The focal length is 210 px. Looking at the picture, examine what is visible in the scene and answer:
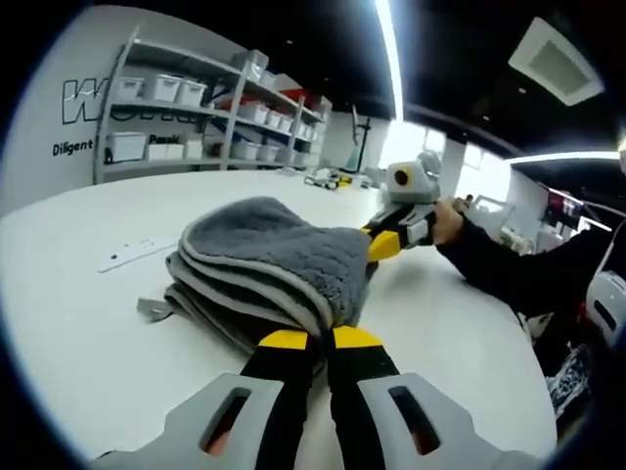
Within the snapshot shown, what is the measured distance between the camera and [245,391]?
57 mm

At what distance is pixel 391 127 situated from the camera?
4984 mm

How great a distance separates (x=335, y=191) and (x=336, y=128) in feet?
16.507

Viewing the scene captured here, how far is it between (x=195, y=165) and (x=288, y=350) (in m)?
2.961

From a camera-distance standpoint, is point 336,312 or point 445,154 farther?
point 445,154

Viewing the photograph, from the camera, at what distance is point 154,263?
0.639ft

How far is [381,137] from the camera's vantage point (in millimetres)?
5122

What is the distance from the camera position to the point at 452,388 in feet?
0.387

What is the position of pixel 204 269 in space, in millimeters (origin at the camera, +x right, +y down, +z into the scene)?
(-71, 22, 117)

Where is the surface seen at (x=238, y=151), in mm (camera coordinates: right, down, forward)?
(-1145, -1204, 2691)

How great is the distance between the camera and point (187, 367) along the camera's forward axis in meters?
0.104

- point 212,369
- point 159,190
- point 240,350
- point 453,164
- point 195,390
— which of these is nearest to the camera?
point 195,390

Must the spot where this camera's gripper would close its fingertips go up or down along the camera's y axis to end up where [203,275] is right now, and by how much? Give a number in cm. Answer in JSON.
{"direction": "up", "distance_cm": 2.3}

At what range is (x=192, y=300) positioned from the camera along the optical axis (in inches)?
5.35

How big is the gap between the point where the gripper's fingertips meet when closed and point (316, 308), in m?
0.023

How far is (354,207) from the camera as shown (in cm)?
75.8

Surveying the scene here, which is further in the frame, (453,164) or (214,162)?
(453,164)

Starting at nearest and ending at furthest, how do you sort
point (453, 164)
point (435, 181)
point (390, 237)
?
point (390, 237) → point (435, 181) → point (453, 164)

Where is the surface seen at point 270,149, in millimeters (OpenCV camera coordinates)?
(-735, -1336, 3020)

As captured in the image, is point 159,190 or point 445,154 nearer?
point 159,190

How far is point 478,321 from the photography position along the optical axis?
8.53 inches

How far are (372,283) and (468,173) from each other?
6182mm

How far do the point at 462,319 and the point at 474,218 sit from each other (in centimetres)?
109.7

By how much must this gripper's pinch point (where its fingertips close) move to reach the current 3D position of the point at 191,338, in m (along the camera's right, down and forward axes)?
(-0.099, 0.033, 0.005)

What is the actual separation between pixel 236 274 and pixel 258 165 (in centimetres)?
371.6

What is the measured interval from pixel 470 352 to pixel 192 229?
31.3 cm

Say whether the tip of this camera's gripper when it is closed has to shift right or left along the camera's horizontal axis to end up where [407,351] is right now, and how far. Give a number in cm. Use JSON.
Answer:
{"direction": "right", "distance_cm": 9.0}
